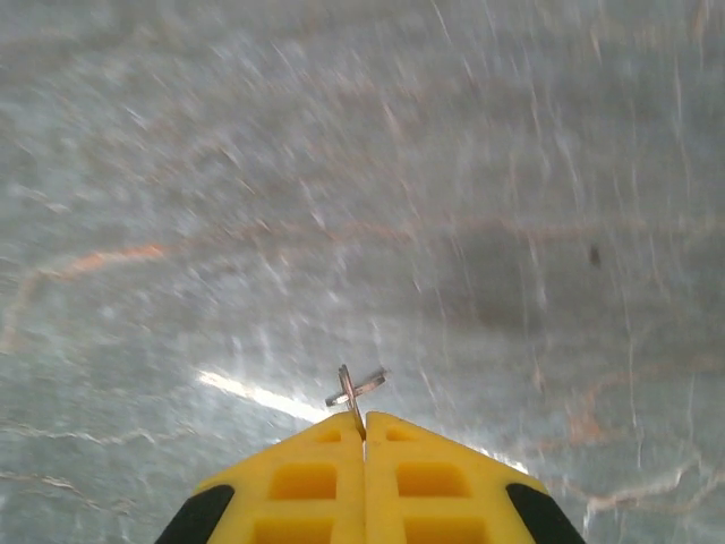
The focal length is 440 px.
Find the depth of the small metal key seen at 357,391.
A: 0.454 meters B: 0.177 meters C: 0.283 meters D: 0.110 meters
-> B: 0.177 meters
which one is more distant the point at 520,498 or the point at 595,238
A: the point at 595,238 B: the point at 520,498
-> A: the point at 595,238
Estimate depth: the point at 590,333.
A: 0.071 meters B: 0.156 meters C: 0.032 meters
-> B: 0.156 meters
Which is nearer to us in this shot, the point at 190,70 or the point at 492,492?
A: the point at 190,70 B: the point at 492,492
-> B: the point at 492,492
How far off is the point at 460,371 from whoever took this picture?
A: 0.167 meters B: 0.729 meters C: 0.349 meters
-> A: 0.167 meters
